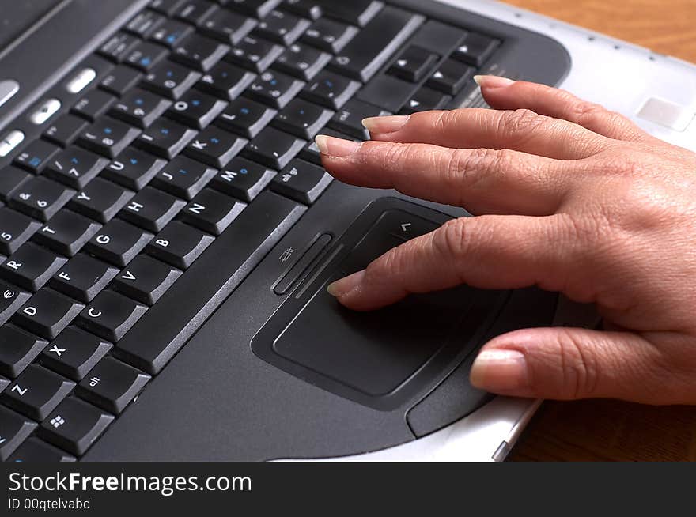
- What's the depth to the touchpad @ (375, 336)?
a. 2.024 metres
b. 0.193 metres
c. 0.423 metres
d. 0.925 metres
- c. 0.423 metres
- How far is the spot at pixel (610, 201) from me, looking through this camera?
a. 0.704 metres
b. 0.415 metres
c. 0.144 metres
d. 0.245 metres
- b. 0.415 metres
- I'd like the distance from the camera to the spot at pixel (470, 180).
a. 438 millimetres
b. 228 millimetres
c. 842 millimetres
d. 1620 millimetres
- a. 438 millimetres
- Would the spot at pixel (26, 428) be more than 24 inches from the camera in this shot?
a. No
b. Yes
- a. No
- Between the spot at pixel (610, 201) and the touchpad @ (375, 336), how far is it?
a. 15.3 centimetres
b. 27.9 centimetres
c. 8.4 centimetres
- c. 8.4 centimetres
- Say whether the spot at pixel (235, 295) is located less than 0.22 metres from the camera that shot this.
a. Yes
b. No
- b. No
